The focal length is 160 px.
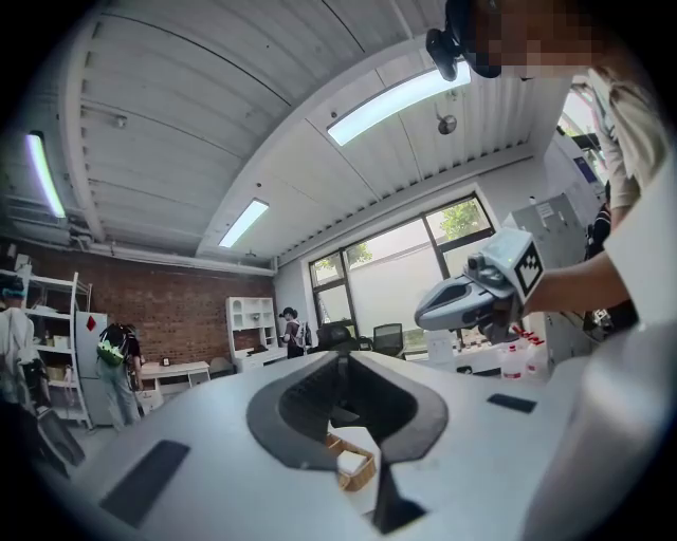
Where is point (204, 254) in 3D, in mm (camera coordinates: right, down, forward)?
(-2930, -376, 2803)

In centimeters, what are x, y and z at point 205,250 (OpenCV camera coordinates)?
(-282.3, -43.1, 272.7)

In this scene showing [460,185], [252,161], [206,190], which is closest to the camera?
[252,161]

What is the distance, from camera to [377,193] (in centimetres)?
235.6

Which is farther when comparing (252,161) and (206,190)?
(206,190)

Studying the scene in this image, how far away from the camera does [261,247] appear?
326.9 cm

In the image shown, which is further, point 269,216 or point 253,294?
point 253,294

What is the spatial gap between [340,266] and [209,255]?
2895 millimetres

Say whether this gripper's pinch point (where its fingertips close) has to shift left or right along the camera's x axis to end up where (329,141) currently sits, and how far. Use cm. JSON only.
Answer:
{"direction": "left", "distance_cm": 13.1}

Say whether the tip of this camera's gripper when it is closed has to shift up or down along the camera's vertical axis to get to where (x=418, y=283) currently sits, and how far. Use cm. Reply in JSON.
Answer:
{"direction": "down", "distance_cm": 15.0}

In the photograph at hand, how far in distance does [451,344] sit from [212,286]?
416.0cm

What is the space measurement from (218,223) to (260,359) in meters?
2.50

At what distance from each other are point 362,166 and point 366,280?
1968 millimetres

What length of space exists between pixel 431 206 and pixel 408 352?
247.5 centimetres

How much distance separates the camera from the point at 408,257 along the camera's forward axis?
264.9cm

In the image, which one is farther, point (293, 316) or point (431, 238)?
point (293, 316)

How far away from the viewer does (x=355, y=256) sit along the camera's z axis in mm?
3222

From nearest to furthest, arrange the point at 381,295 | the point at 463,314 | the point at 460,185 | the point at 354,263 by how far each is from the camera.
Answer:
the point at 463,314 < the point at 460,185 < the point at 381,295 < the point at 354,263

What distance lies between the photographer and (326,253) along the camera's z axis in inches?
137.60

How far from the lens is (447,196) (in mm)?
2102

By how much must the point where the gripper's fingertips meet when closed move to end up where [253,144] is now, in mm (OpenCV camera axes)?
(-871, -1307, 1090)

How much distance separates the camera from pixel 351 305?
308.9 centimetres

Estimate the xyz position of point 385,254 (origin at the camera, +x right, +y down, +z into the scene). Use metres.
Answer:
(0.818, -0.325, 2.887)

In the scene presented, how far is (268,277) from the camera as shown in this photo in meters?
3.98

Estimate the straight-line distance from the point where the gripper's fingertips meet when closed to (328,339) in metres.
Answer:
1.32

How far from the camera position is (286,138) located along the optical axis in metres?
1.25

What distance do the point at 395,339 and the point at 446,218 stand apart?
2.14m
